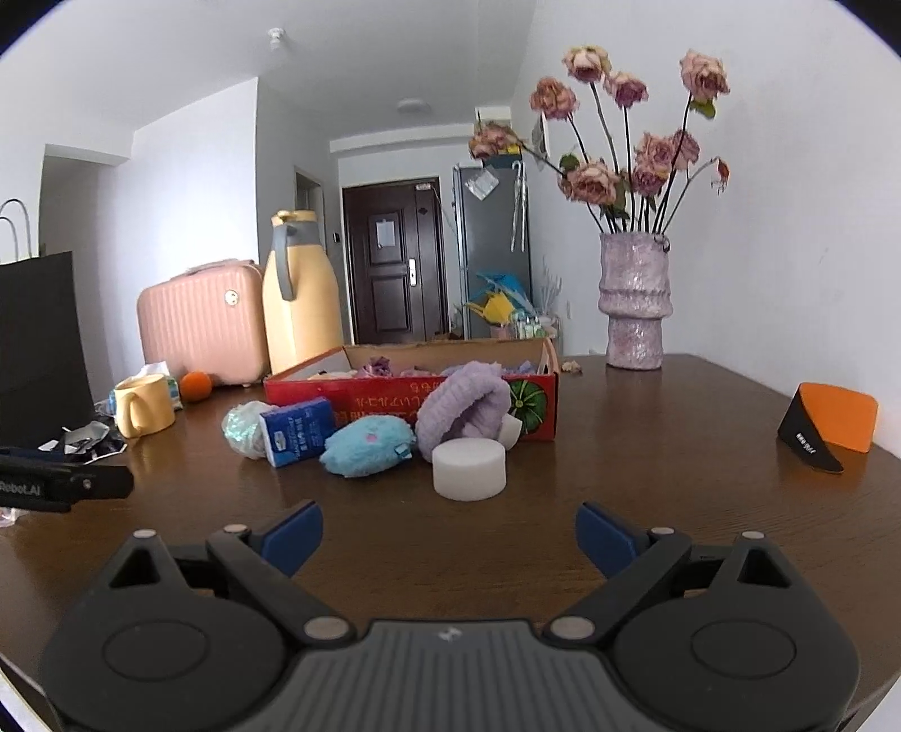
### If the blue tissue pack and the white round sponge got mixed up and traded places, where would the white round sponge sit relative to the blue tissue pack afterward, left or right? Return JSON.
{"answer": "left"}

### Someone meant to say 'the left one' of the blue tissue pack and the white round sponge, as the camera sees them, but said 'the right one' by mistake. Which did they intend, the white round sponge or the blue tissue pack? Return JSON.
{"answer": "the blue tissue pack"}

